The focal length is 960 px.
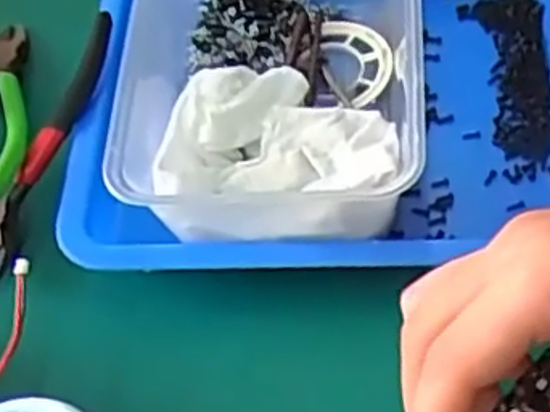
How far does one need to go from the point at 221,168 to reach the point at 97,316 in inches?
3.00

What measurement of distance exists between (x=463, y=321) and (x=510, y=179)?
134 mm

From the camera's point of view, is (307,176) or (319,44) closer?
(307,176)

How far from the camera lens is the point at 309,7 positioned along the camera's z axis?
0.452 metres

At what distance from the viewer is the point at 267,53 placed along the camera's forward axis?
1.431 feet

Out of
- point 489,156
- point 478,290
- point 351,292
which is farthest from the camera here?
point 489,156

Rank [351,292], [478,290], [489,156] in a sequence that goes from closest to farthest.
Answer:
[478,290]
[351,292]
[489,156]

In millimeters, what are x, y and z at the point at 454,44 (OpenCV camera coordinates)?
(84, -75, 445)

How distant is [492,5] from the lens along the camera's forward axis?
451 millimetres

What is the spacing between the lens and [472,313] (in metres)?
0.279

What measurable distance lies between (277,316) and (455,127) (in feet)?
0.388

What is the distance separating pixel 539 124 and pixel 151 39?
0.571 feet

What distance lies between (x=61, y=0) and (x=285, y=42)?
1.319ft

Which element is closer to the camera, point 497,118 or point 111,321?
point 111,321

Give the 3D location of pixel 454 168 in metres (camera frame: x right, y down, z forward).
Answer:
(0.076, -0.016, 0.404)

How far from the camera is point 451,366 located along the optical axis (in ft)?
0.898

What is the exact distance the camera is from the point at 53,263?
1.230ft

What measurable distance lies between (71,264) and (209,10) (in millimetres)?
147

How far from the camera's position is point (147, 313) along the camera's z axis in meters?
0.370

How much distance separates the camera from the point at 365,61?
1.402 ft

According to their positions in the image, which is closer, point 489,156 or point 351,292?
point 351,292

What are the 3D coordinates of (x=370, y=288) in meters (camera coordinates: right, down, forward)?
(0.036, 0.031, 0.360)

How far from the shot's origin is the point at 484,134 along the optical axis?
412 mm
